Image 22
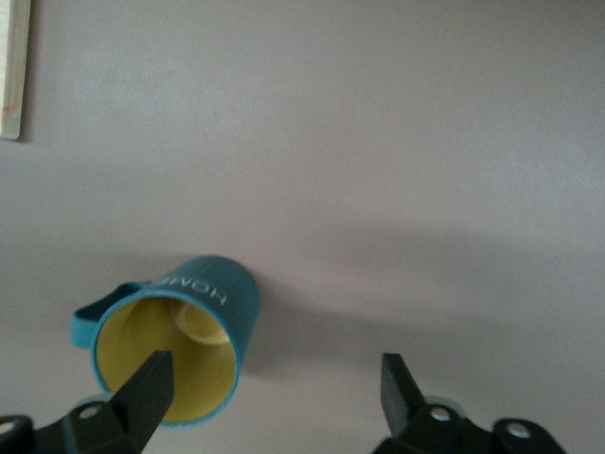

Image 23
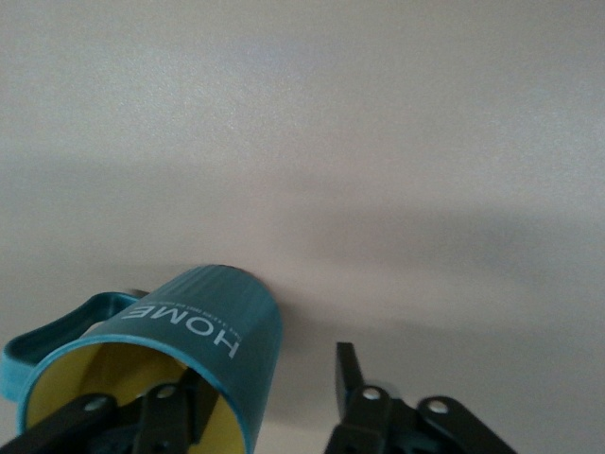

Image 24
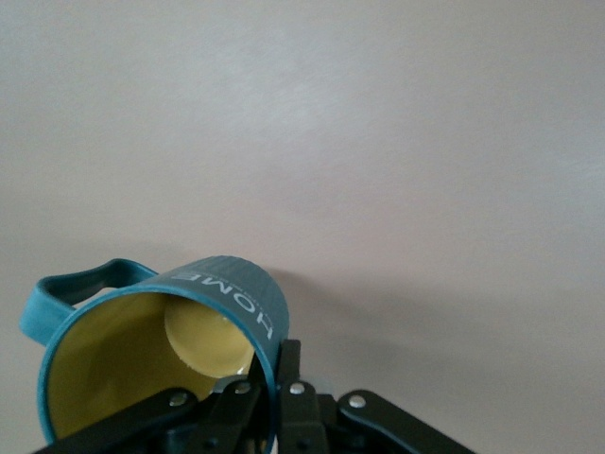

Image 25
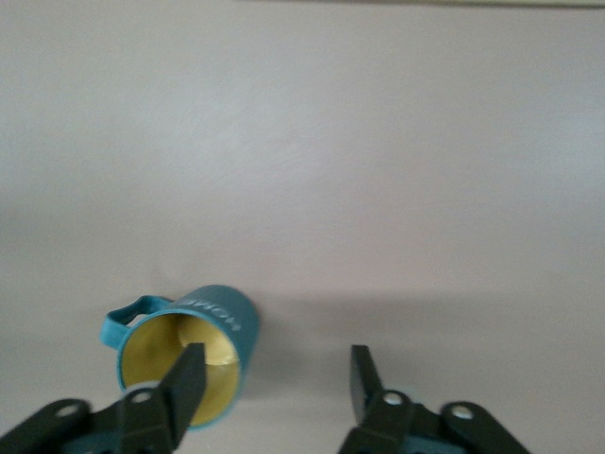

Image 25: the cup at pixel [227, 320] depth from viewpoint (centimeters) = 25.8
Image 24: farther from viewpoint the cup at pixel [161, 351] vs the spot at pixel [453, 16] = spot at pixel [453, 16]
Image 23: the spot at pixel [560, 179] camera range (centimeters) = 17.9
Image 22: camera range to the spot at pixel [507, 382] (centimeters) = 29.0
